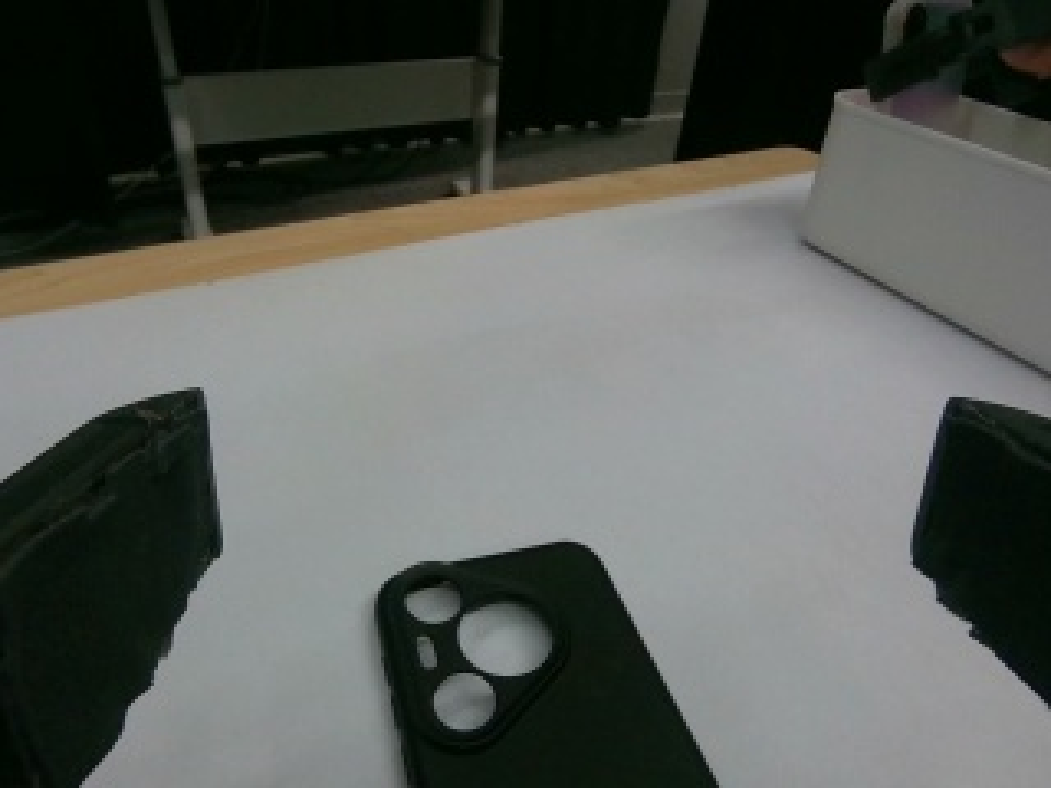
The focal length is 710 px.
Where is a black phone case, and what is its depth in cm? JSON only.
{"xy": [582, 730], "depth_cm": 18.9}
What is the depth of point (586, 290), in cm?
40.7
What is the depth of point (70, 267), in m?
0.42
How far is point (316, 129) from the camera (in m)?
1.68
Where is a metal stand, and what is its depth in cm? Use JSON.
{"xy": [284, 103], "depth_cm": 160.2}
